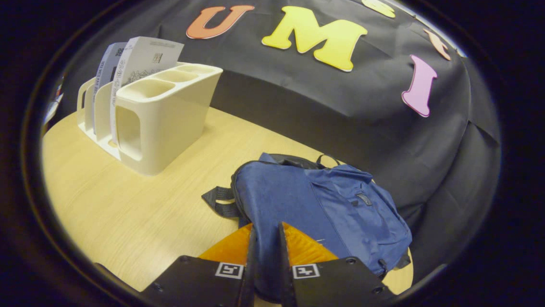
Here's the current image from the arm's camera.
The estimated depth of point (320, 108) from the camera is 539 millimeters.
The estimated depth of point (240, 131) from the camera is 485 millimeters.
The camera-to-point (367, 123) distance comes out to 513 millimeters.
